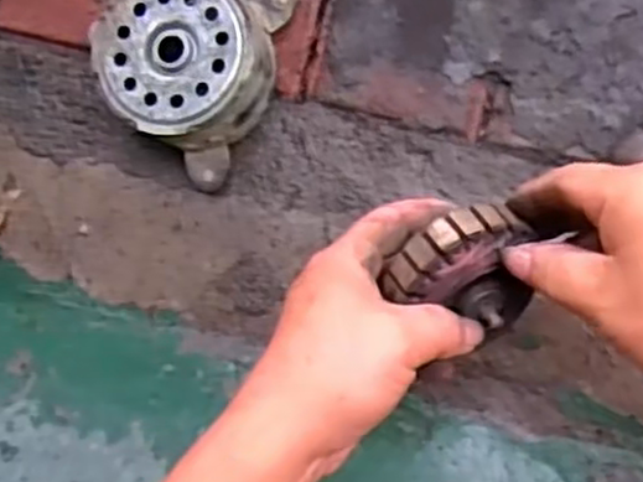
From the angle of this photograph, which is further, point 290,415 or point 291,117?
point 291,117

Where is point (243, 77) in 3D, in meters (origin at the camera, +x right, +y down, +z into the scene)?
(-0.046, -0.097, 0.541)

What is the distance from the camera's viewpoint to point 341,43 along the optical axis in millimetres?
591

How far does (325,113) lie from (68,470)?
0.907ft

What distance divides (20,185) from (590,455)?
415 mm

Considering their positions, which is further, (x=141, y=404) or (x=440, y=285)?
(x=141, y=404)

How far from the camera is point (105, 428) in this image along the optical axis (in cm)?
57.9

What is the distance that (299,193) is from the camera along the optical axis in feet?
1.933

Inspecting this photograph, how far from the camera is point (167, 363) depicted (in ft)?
1.934

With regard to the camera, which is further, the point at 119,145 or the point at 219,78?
the point at 119,145

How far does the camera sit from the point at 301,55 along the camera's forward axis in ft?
1.963

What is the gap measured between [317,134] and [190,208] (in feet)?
0.320

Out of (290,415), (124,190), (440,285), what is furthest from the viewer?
(124,190)

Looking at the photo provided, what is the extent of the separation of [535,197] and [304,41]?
0.248m

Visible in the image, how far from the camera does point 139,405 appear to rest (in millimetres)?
582

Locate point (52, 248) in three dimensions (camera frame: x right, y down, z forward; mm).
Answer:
(-182, 5, 625)

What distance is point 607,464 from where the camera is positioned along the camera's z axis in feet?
1.753

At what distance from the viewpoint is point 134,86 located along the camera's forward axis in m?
0.553

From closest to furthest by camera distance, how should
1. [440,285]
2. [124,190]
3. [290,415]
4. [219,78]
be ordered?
[290,415]
[440,285]
[219,78]
[124,190]

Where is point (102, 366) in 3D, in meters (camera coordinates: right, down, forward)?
(-0.142, 0.081, 0.595)

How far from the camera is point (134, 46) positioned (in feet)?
1.828

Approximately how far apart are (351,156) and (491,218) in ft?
0.617

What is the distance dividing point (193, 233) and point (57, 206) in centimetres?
10.1
